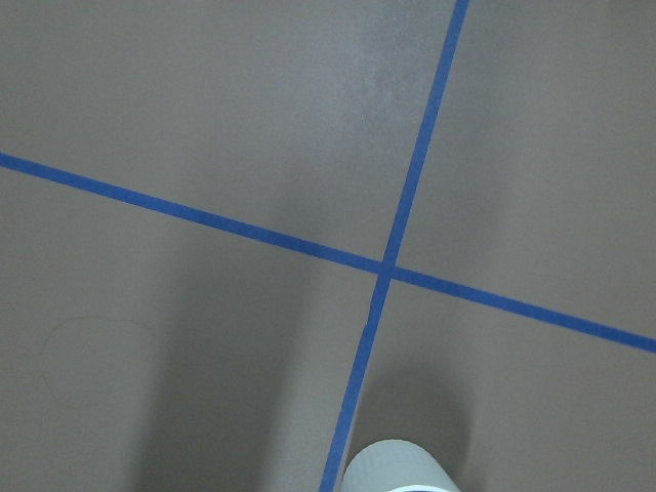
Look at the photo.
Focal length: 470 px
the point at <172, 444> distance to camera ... 13.4 inches.
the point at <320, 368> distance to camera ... 13.7 inches.
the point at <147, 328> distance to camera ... 13.8 inches.
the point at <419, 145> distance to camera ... 14.5 inches.
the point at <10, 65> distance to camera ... 14.6 inches.
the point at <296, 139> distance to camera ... 14.5 inches.
